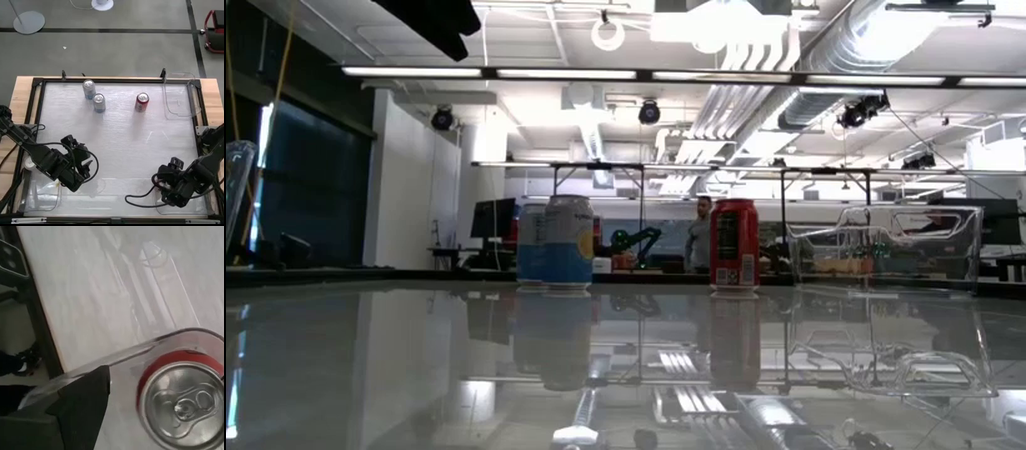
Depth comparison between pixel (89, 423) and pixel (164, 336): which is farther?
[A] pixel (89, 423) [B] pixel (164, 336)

B

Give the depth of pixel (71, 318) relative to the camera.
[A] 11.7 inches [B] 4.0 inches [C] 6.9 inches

A

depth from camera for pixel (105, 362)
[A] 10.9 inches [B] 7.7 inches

A

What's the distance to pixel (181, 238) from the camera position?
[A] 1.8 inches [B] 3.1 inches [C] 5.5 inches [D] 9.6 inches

D

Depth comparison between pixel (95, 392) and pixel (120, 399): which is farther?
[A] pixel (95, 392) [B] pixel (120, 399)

B

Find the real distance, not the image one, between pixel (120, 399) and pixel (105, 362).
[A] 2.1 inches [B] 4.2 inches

A

